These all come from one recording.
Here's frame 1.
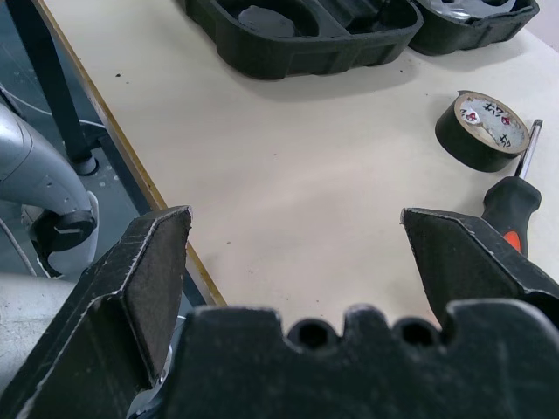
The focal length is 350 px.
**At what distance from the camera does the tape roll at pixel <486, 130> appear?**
About 8.3 inches.

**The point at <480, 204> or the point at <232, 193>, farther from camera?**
The point at <480, 204>.

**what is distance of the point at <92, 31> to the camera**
About 7.4 inches.

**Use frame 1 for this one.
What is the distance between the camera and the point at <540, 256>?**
About 7.2 inches.

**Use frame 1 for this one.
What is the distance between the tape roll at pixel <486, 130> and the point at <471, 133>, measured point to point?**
About 0.7 inches.

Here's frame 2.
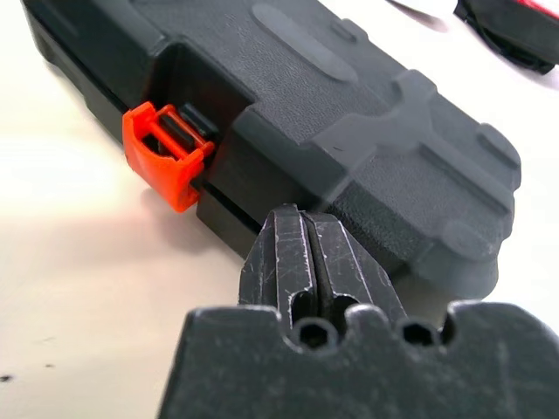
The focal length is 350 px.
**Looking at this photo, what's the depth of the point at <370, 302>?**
About 2.4 inches.

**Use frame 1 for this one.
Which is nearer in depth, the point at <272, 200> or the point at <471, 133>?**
The point at <272, 200>.

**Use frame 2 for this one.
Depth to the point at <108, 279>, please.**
About 5.0 inches.

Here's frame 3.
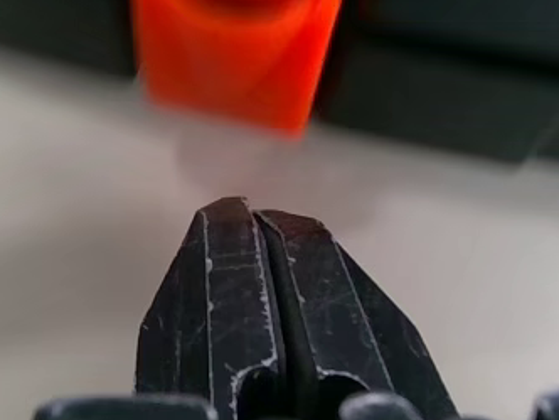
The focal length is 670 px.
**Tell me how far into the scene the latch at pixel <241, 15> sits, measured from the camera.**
About 3.5 inches.

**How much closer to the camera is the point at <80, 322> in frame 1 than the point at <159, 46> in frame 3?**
1.6 inches.

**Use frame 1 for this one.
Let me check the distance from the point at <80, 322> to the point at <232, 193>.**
About 4.1 inches.

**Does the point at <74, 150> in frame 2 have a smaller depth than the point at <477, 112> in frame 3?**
No.

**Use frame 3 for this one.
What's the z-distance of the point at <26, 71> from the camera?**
About 4.9 inches.

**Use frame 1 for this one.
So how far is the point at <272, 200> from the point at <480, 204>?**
About 4.9 inches.

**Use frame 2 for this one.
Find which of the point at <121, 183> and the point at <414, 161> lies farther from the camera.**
The point at <121, 183>.

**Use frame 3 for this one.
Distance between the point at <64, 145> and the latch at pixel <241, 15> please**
About 1.9 inches.

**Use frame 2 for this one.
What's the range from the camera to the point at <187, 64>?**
About 4.6 inches.

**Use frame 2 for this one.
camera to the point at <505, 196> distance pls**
About 5.5 inches.

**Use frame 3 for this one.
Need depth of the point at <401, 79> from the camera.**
About 4.4 inches.

